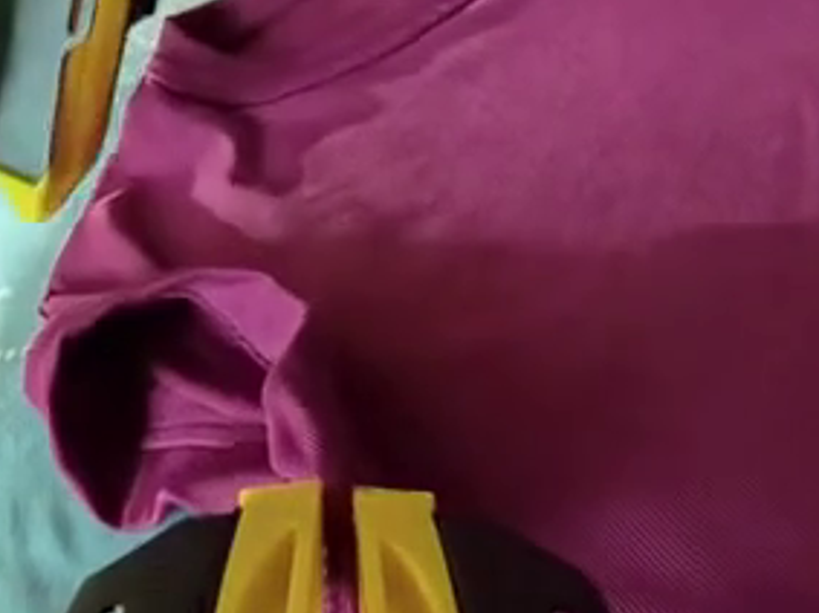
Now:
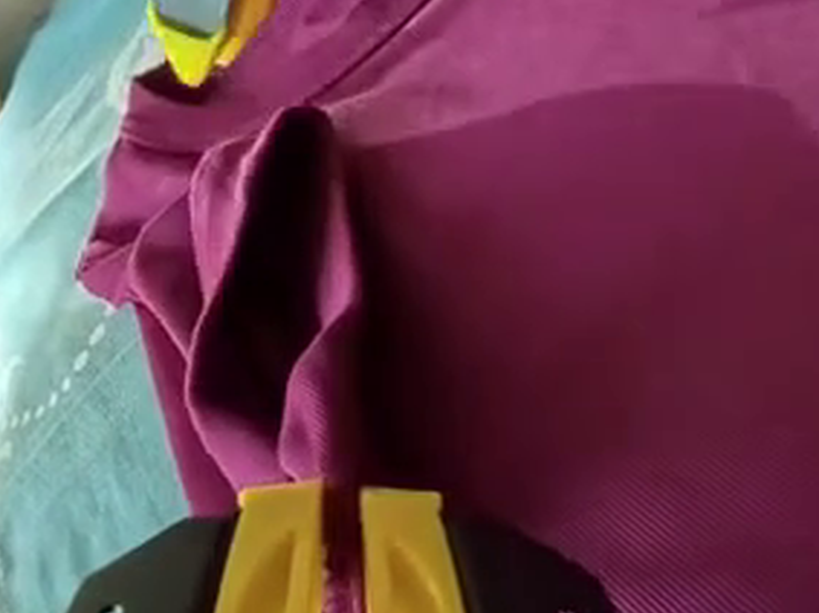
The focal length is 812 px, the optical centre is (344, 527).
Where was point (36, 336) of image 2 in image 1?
[25, 270]
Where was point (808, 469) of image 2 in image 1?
out of view
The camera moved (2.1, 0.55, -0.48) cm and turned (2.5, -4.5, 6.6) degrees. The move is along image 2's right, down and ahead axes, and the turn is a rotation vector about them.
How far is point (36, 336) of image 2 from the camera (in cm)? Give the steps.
In image 1: (25, 270)
Lens distortion: too large to triangulate
Estimated depth ≈ 43.3 cm
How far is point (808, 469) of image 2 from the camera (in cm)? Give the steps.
In image 1: out of view, so can't triangulate
Estimated depth ≈ 15.7 cm
